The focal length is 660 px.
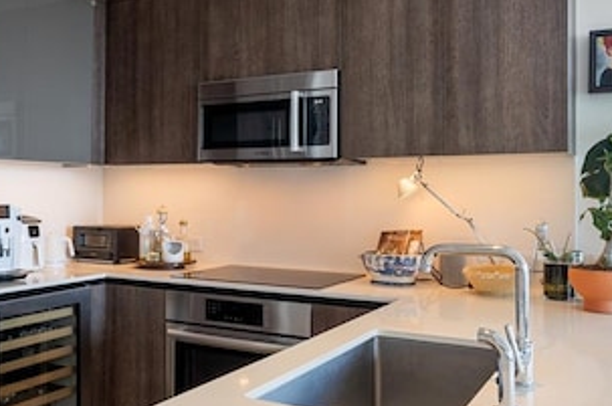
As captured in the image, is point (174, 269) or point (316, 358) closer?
point (316, 358)

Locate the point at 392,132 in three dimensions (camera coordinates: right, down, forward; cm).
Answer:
(36, -30, 281)

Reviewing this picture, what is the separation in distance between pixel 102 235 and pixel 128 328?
72 centimetres

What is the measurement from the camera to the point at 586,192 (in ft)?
7.74

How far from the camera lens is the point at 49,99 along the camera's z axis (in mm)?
3115

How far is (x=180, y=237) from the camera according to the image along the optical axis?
3639mm

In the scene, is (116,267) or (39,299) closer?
(39,299)

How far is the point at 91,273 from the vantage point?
3.06 m

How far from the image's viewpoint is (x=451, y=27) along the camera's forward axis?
106 inches

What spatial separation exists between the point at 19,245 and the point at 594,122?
2.51m

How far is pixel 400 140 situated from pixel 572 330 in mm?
1165

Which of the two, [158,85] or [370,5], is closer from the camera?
[370,5]

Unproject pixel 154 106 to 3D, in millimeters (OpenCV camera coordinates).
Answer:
(-791, -503, 3358)

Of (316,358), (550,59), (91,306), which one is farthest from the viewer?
(91,306)

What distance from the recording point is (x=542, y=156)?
2.85 m

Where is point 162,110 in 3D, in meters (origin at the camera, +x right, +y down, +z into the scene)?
(-0.74, -0.48, 3.33)

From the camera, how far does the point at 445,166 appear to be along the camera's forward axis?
3026 mm

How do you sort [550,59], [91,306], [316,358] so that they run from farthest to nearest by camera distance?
[91,306] > [550,59] > [316,358]

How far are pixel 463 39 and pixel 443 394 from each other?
4.99 feet

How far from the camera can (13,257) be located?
9.18ft

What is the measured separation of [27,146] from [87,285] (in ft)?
2.34

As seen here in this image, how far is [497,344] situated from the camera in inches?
47.2

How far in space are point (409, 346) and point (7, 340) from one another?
173 cm
